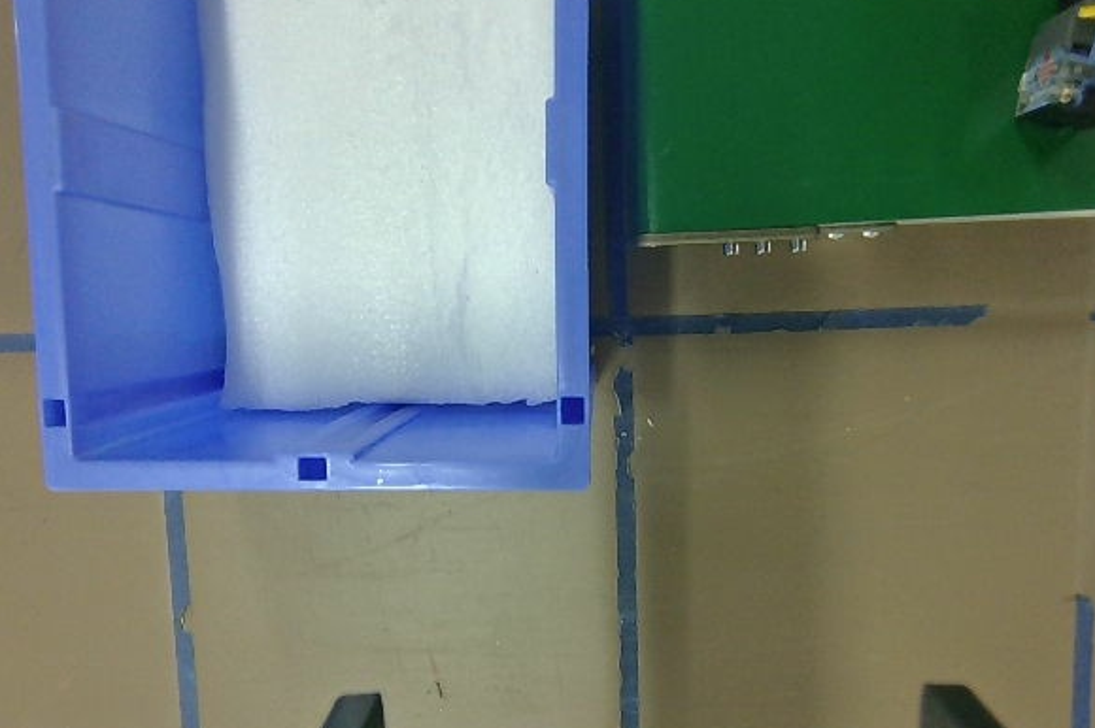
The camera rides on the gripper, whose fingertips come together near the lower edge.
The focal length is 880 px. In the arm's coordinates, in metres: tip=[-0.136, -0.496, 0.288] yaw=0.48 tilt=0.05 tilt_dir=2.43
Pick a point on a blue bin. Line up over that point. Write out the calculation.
Blue bin: pixel (129, 308)
Going straight down, the gripper lands at: (616, 468)
Gap right in the image: about -0.200 m
Gap up in the image: about 0.084 m
Image right, in the arm's axes = (cos(yaw), sin(yaw)) = (cos(0.48), sin(0.48)) = (0.887, 0.462)
Image up, in the arm's axes = (-sin(yaw), cos(yaw)) = (-0.462, 0.887)
Move = gap right * image right + gap up * image up = -0.200 * (0.887, 0.462) + 0.084 * (-0.462, 0.887) = (-0.216, -0.018) m
Goal = tip + move = (-0.136, -0.496) + (-0.216, -0.018) = (-0.352, -0.514) m
Distance to move = sqrt((-0.216)^2 + (-0.018)^2) = 0.217 m
Lined up before the move (within 0.02 m)? 0.217 >= 0.02, so no
